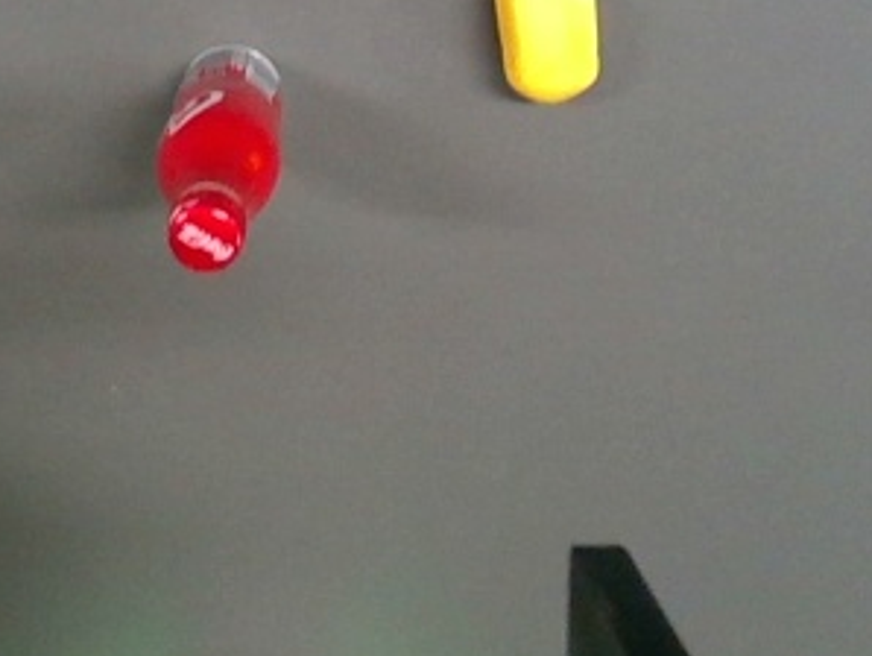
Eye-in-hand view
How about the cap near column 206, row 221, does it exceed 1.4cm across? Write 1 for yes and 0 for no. 1
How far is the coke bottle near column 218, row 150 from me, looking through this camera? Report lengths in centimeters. 44.8cm.
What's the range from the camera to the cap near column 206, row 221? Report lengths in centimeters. 40.2cm.
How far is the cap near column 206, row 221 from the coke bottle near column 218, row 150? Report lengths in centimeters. 5.3cm.
